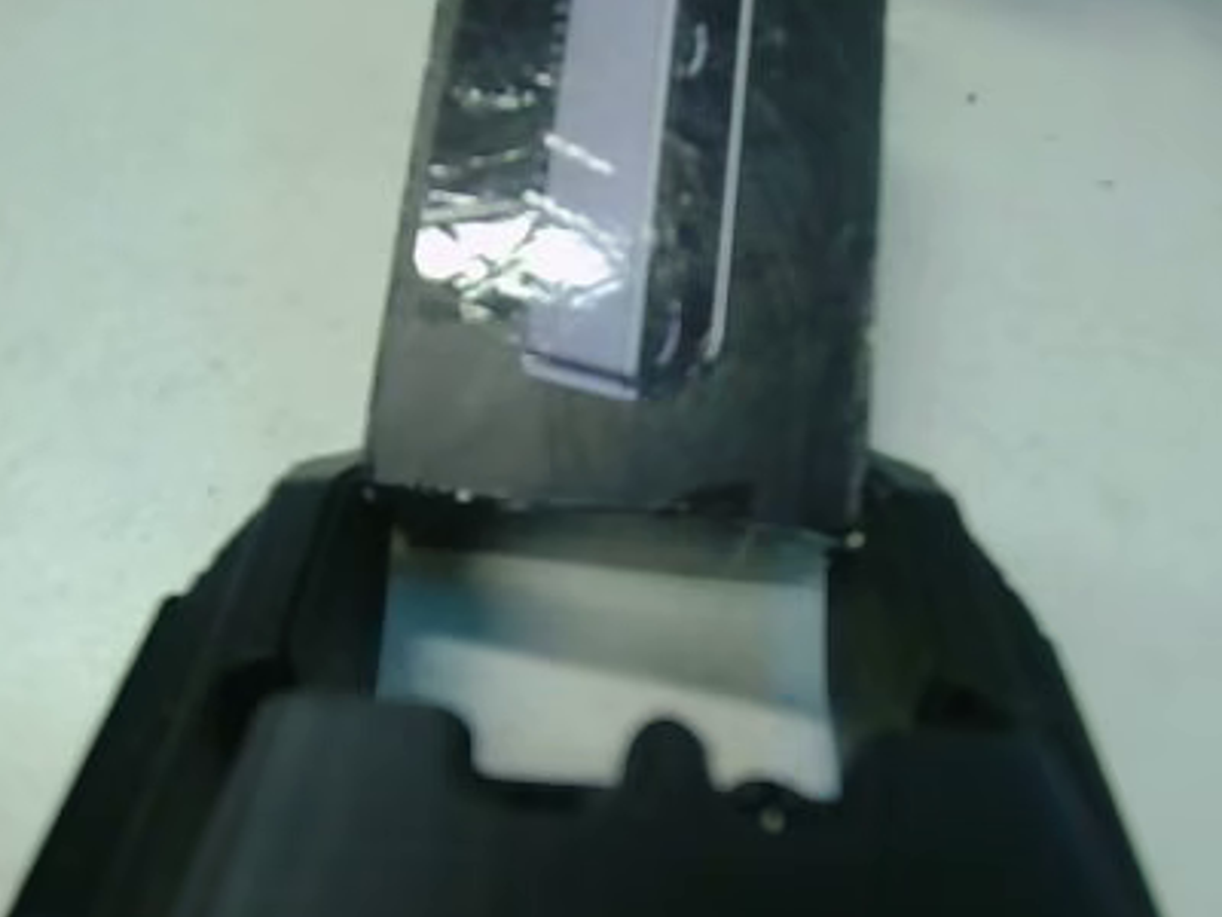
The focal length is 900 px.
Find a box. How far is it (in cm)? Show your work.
Pixel: (630, 316)
Opposite edges: (416, 149), (877, 175)
Apparent size = √((877 − 416)² + (175 − 149)²) = 462 px
Actual size ≈ 5.5 cm
Distance = focal length × actual size / apparent size = 900 × 5.5 / 462 = 10.7 cm
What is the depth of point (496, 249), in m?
0.105
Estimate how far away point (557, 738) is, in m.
0.130
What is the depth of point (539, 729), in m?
0.130
